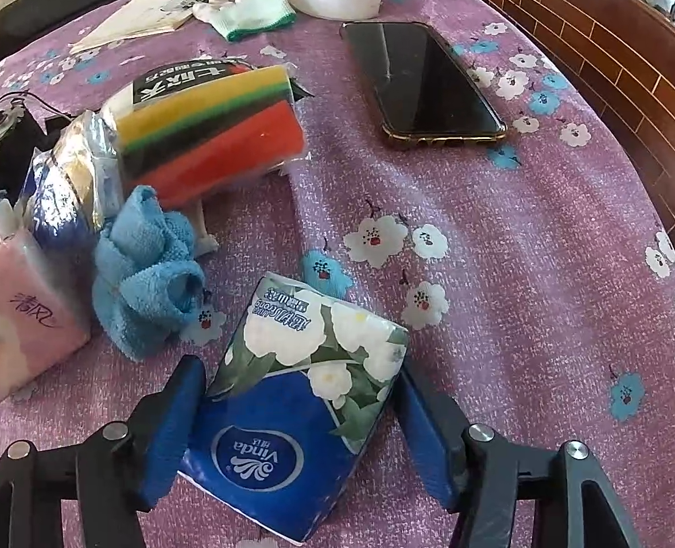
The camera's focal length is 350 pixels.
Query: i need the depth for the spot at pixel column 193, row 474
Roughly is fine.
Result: ~0.09m
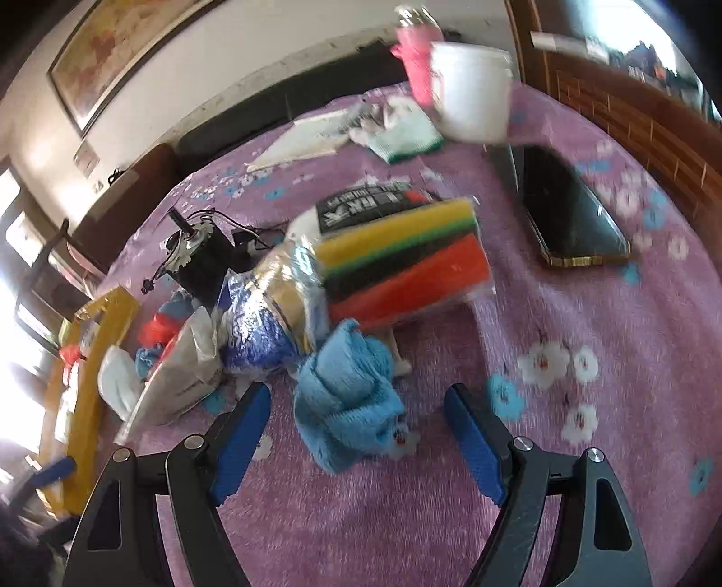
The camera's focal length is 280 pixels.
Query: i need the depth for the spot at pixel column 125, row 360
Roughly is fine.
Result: ~0.19m
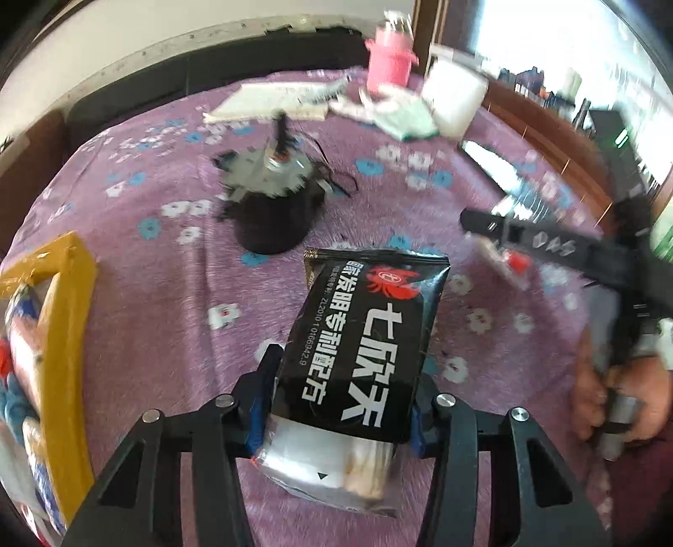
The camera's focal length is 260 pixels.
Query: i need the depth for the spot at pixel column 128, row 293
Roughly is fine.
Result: ~0.14m
